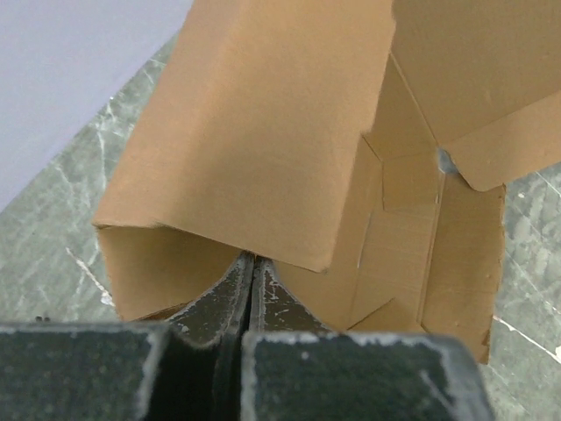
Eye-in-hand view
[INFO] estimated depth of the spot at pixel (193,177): 12 cm
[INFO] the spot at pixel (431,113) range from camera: 33 cm
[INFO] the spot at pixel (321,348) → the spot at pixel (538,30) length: 34 cm
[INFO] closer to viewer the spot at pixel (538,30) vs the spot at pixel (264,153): the spot at pixel (264,153)
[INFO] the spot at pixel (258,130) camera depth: 13 cm
